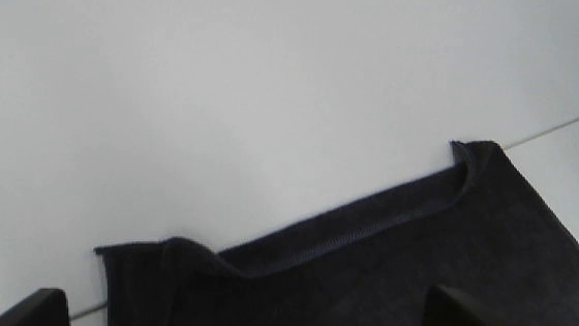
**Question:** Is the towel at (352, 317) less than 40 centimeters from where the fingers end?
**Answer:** yes

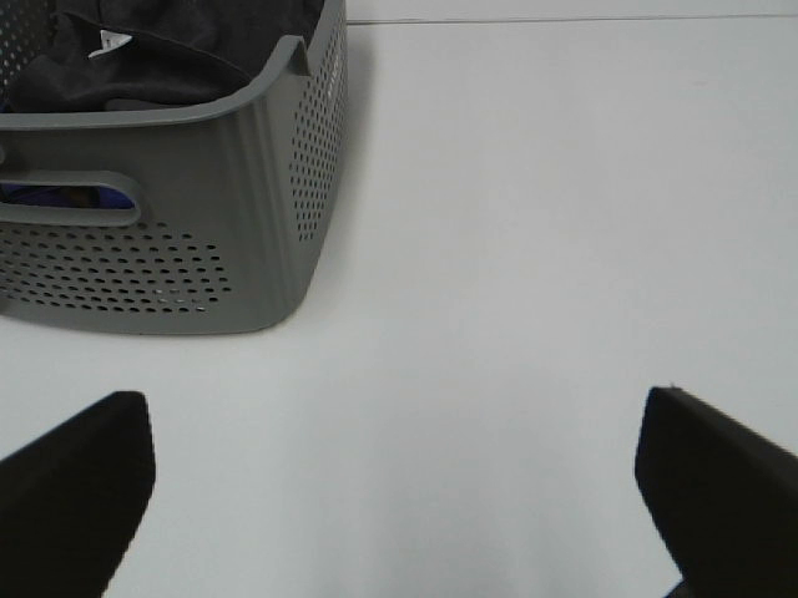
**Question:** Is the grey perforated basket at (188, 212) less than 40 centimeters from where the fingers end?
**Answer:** yes

